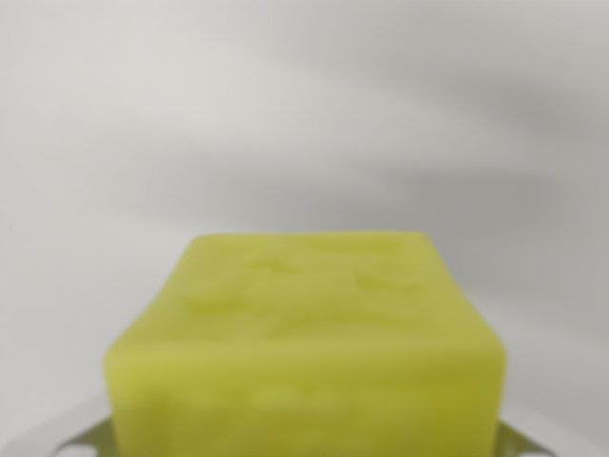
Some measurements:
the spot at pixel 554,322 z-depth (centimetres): 24.5
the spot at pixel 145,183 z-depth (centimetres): 22.9
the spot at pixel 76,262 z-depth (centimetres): 24.0
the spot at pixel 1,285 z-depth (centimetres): 24.3
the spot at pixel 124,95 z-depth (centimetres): 21.9
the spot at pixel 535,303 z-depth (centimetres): 24.2
